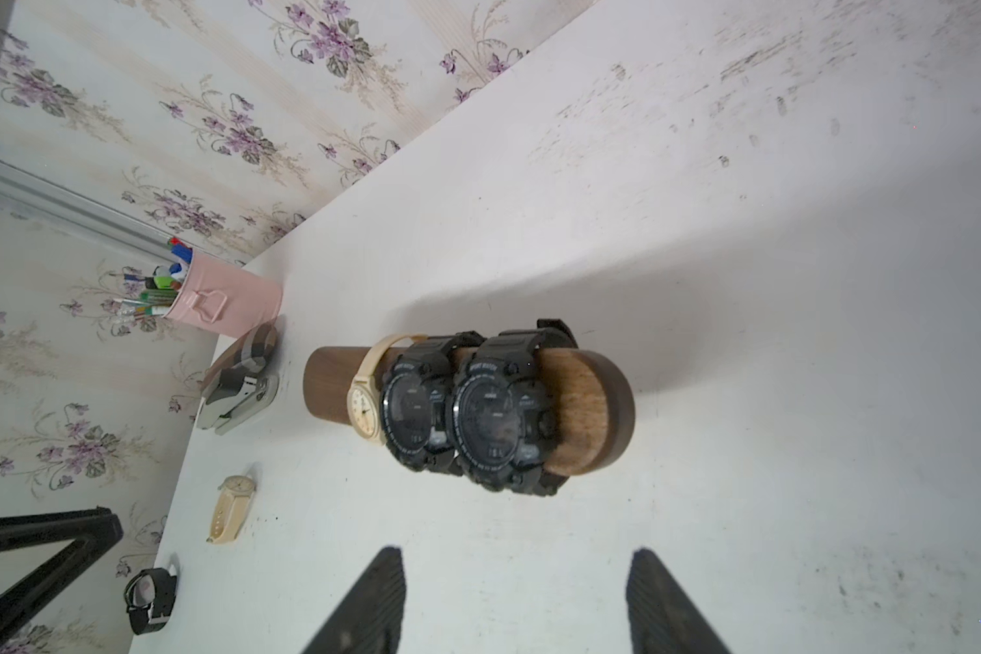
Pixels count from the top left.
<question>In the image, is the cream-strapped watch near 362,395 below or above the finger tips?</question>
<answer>above</answer>
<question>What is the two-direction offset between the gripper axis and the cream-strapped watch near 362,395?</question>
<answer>0.087 m left / 0.063 m down</answer>
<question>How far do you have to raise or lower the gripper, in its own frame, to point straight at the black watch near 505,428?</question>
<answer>0.030 m down</answer>
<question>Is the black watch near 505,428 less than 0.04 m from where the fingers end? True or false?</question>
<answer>false</answer>
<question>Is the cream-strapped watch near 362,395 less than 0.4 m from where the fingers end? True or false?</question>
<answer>true</answer>
